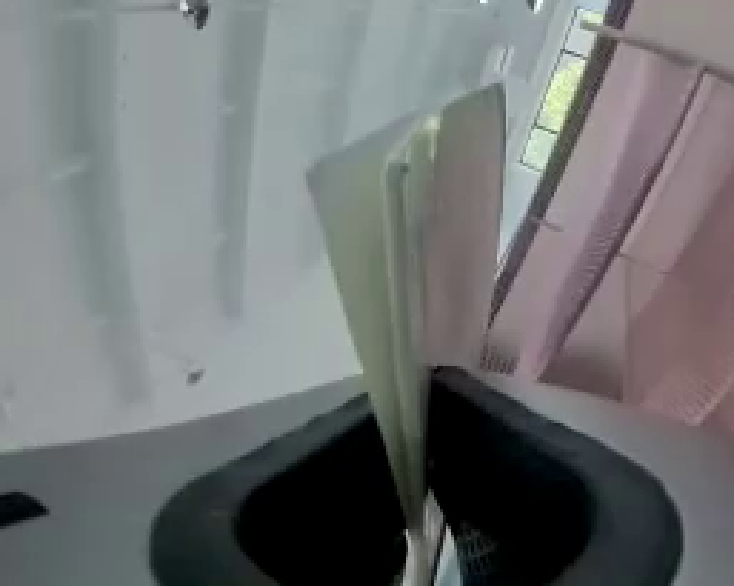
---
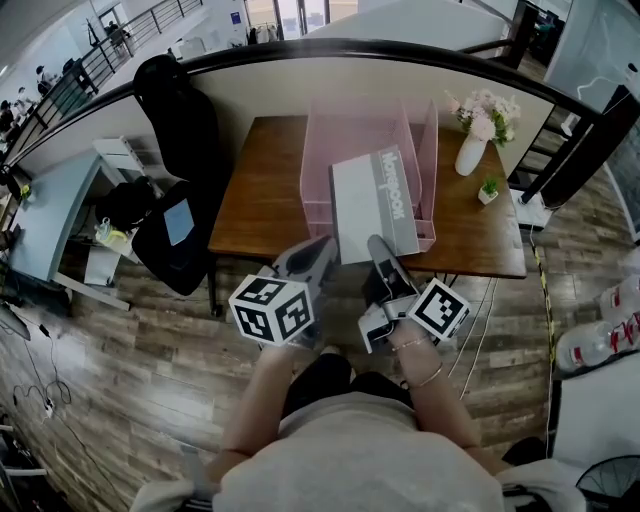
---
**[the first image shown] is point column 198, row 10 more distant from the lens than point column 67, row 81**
nope

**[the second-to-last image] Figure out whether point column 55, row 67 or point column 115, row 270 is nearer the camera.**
point column 55, row 67

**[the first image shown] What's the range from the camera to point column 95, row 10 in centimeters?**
190 cm

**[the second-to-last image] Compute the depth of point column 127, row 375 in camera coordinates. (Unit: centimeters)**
403 cm

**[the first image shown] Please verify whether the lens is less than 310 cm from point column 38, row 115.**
yep

